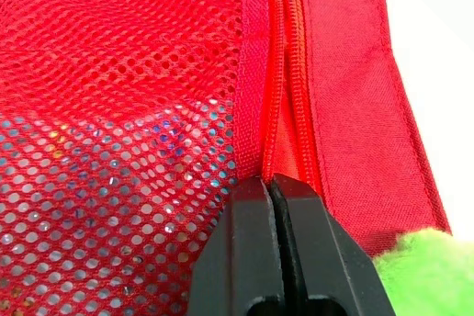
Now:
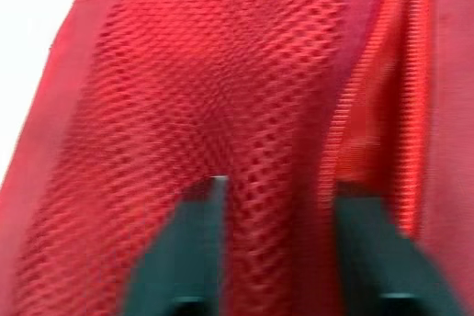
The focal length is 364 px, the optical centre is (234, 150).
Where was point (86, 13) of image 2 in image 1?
out of view
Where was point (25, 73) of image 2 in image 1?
out of view
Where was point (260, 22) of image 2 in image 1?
out of view
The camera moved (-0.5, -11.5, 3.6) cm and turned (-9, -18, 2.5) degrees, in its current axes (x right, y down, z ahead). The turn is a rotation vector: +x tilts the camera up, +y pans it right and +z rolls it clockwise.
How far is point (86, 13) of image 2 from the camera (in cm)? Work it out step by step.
Match in image 1: out of view, so can't triangulate
Estimated depth ~ 15.4 cm
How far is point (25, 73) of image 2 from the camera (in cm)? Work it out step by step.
Match in image 1: out of view, so can't triangulate
Estimated depth ~ 18.2 cm
